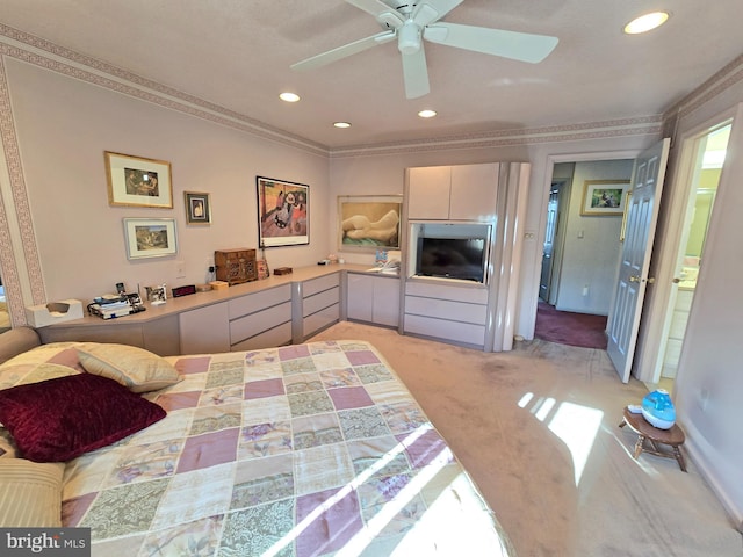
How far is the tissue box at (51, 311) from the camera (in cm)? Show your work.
Edges: (26, 318), (83, 307)
Physical size ≈ 36.4 cm
Size in the image = √((83 − 26)² + (318 − 307)²) = 58 px
Focal length ≈ 320 px
Depth = focal length × physical size ÷ size in the image = 320 × 36.4 ÷ 58 = 200.8 cm
